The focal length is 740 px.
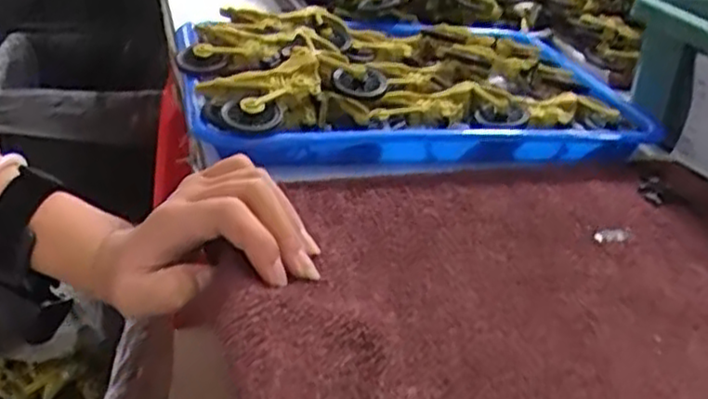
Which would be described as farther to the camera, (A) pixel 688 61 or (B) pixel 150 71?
(B) pixel 150 71

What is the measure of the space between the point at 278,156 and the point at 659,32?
0.347 m

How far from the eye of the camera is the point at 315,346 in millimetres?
315

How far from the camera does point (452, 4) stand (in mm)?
744

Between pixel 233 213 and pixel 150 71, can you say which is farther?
pixel 150 71

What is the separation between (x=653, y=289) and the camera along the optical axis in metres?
0.380

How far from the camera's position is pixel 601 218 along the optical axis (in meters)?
0.447

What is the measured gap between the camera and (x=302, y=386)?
0.292 meters

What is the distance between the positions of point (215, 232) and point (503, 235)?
15.9cm

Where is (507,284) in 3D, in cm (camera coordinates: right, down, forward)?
(7.8, 4.3, 37.2)

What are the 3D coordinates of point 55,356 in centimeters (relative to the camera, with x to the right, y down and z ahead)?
(-46.4, 24.4, 114.8)

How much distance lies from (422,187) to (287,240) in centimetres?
12.5

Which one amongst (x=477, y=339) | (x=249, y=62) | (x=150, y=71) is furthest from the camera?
(x=150, y=71)

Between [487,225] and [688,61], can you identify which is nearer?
[487,225]

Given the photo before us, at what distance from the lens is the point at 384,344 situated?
0.317 meters

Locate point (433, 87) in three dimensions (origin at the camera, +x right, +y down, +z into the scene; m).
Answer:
(0.060, -0.084, 0.557)

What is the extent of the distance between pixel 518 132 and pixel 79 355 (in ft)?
2.952

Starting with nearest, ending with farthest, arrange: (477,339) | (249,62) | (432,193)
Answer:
(477,339) → (432,193) → (249,62)

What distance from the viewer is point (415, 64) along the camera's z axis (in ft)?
1.975

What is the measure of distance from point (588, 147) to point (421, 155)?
0.120 metres

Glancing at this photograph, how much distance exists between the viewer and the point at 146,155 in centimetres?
165.4

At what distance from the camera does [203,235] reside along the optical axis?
0.358m

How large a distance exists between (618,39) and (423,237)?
41.2cm
